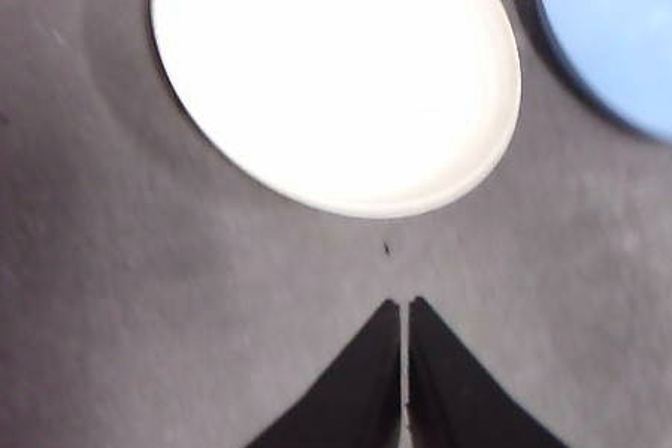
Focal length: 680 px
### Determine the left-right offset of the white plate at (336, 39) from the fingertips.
Left: 3.9 centimeters

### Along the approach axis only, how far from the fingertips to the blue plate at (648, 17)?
39.5 centimeters

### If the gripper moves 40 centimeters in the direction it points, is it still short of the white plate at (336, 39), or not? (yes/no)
No

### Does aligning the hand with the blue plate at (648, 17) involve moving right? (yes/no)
Yes

